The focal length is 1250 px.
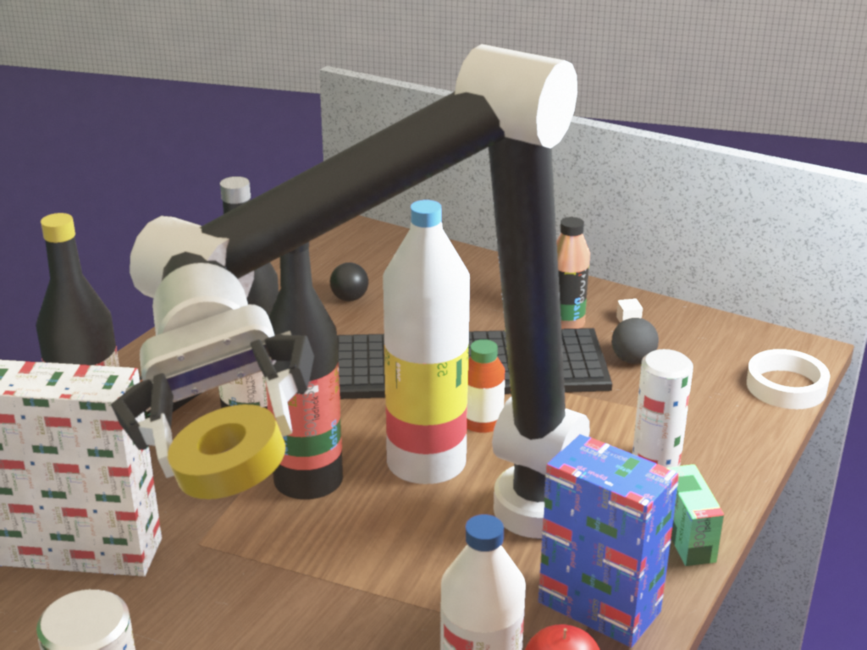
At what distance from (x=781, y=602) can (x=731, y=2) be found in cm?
244.3

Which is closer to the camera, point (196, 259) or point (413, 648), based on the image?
point (196, 259)

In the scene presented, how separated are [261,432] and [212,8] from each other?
369.8cm

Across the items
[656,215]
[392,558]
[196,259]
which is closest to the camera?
[196,259]

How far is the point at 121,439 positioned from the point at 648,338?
67.8 centimetres

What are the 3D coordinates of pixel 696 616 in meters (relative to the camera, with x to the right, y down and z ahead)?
(0.249, 0.276, 1.183)

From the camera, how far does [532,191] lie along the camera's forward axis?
1034 millimetres

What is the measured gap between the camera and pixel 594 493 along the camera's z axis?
109.2 cm

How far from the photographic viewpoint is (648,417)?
1.333 m

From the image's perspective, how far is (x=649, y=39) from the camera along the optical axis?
3.931 metres

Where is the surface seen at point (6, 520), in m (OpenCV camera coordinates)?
(-0.414, 0.190, 1.209)

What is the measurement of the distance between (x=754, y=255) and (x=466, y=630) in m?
0.802

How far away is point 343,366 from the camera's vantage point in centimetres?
152.4

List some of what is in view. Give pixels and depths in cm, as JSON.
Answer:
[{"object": "can", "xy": [662, 407], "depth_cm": 131.8}]

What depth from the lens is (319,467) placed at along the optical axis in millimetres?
1313

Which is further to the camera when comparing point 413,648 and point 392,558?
point 392,558

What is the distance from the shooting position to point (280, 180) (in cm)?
367.3

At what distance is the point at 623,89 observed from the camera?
4032 millimetres
